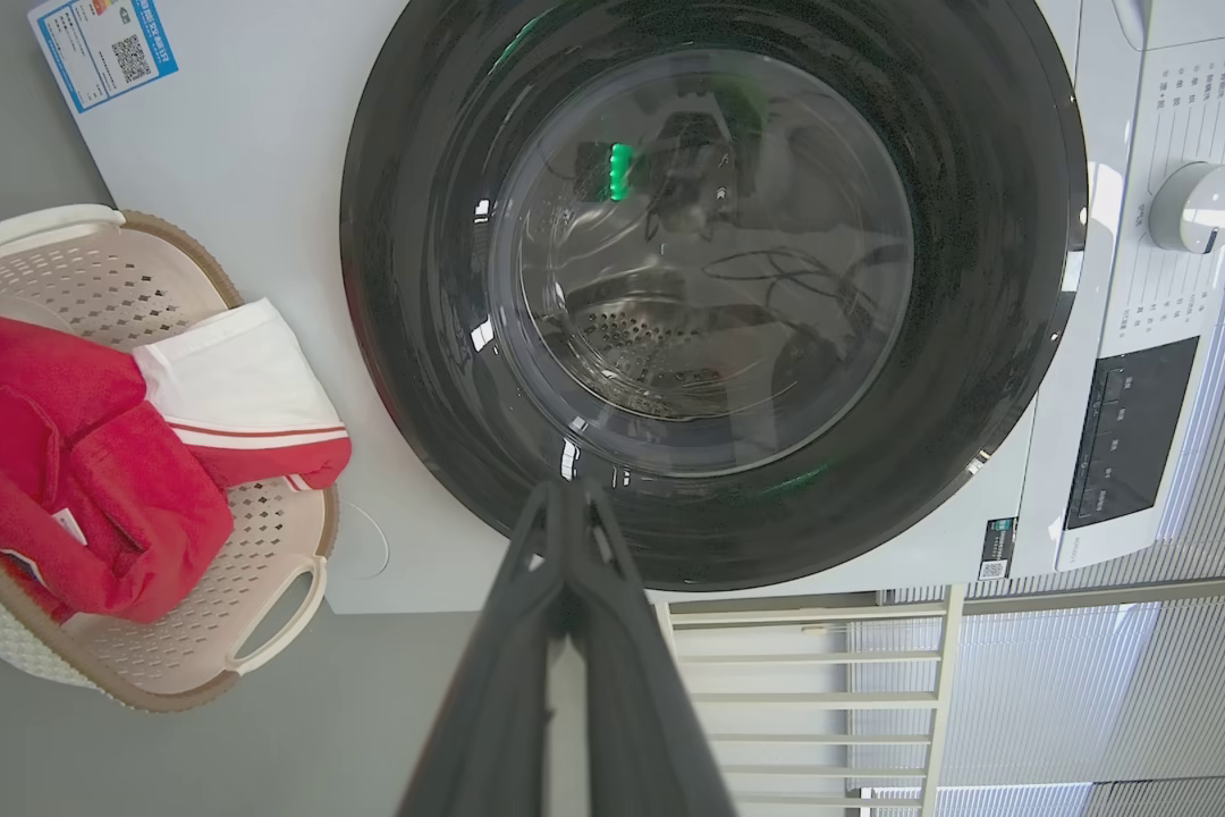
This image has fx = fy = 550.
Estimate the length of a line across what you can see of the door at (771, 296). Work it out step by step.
Physical span: about 44.0 cm
Opposite edges: (347, 296), (1073, 296)
Apparent span = 1073 - 347 = 726 px
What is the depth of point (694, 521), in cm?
42.8
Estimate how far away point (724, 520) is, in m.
0.423
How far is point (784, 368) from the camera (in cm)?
40.0
